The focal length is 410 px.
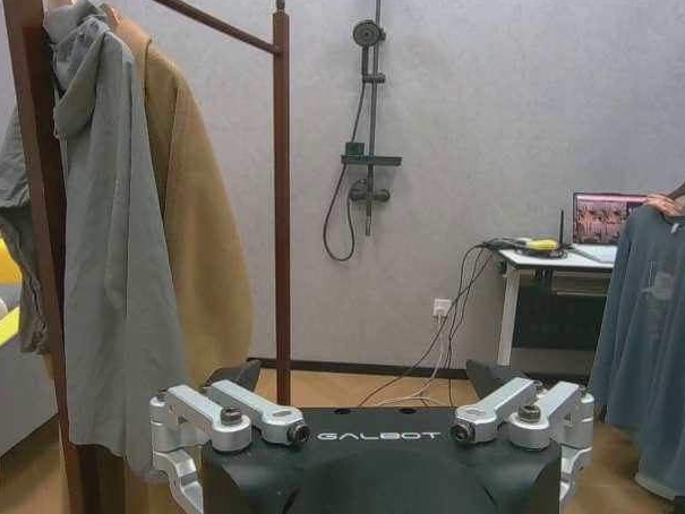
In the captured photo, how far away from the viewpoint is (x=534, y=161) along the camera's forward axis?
6.143ft

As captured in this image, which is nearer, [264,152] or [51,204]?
[51,204]

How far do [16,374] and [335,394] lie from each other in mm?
1268

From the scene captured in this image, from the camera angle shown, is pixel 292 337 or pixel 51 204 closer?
pixel 51 204

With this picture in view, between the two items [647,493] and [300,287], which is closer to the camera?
[647,493]

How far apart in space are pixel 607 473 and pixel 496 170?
1.276m

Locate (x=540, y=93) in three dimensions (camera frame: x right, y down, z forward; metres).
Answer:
(0.869, -0.719, 1.819)

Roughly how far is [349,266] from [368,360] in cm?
51.2

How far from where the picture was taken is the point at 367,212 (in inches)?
73.23

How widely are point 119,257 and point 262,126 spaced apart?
58.99 inches

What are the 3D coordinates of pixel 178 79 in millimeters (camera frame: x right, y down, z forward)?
(-217, -234, 533)

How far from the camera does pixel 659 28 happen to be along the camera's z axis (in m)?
1.769

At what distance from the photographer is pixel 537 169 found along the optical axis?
1.879m

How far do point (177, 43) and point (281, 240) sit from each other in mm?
1222

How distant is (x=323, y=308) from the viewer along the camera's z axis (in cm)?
207.6

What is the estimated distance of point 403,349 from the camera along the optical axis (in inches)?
82.75

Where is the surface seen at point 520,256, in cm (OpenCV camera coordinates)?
(69.5, -0.2, 162.7)

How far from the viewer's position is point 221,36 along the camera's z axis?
5.841 feet

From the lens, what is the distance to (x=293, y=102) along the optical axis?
6.069ft

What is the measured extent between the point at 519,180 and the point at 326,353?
4.116ft

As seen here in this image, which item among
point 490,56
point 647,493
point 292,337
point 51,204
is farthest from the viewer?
point 292,337

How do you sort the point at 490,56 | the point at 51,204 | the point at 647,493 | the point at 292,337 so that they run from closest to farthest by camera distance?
the point at 51,204 → the point at 647,493 → the point at 490,56 → the point at 292,337

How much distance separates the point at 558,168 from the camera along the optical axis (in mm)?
1878
